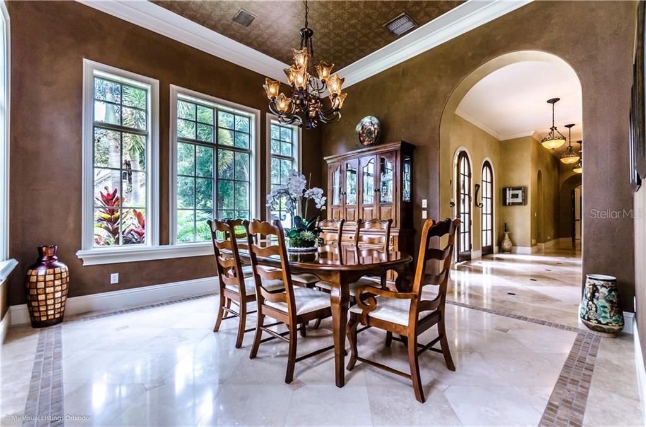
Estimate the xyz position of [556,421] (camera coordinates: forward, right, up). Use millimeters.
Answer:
(1437, 1175, -1050)

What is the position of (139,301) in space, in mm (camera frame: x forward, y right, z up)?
(3395, -2184, -1052)

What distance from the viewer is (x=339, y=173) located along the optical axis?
15.8 ft

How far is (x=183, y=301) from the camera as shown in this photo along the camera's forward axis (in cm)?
351

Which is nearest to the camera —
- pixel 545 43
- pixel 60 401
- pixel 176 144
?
pixel 60 401

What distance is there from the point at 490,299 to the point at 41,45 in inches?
222

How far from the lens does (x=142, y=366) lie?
195 centimetres

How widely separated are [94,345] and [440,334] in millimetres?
2648

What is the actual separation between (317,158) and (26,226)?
410 cm

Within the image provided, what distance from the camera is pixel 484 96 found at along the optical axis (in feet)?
18.1

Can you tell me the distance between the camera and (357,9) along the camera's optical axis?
343 cm

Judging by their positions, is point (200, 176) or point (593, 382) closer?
point (593, 382)

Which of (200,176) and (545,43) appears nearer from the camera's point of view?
(545,43)

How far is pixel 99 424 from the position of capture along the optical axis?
1403 millimetres

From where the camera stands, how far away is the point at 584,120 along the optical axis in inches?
110

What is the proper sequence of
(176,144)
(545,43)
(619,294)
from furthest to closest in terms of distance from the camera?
(176,144)
(545,43)
(619,294)

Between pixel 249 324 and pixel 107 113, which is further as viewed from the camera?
pixel 107 113

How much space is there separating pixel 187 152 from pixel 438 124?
3460mm

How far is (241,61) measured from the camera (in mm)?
4336

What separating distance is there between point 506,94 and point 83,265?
23.4ft

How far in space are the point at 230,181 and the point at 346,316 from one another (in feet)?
10.5

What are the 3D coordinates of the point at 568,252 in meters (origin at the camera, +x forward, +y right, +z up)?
(7.94, 6.85, -1.09)

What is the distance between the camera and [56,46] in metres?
2.95
